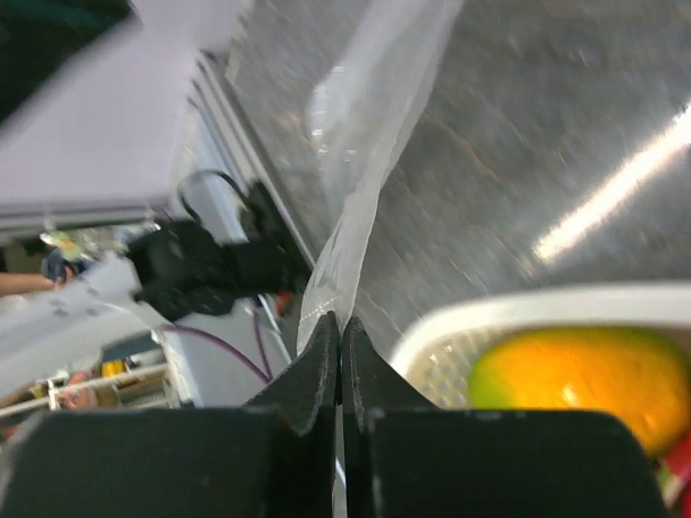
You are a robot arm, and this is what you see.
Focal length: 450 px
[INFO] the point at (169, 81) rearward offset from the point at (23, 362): 25.2 cm
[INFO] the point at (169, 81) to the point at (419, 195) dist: 45.0 cm
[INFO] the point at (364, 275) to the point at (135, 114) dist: 44.4 cm
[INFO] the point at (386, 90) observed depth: 33.6 cm
